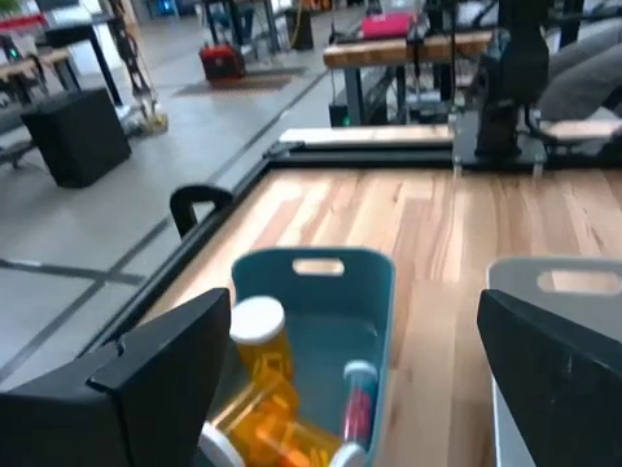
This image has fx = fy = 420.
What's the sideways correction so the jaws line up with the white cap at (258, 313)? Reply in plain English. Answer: Measured left/right from the fingertips, the white cap at (258, 313) sits 6.2 centimeters left.
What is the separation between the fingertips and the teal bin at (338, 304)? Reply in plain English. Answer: The teal bin at (338, 304) sits 28.9 centimeters from the gripper's fingertips.
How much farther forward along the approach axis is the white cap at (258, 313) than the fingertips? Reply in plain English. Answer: Along where the gripper points, the separation between its tips and the white cap at (258, 313) is 18.5 centimeters.
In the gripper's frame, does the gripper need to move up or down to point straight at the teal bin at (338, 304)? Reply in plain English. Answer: For pointing at the teal bin at (338, 304), the required vertical shift in the end effector's frame is down.
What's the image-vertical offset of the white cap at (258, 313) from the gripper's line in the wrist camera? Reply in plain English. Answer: In the tool frame, the up-or-down offset from the tool line to the white cap at (258, 313) is 10.9 centimeters down.
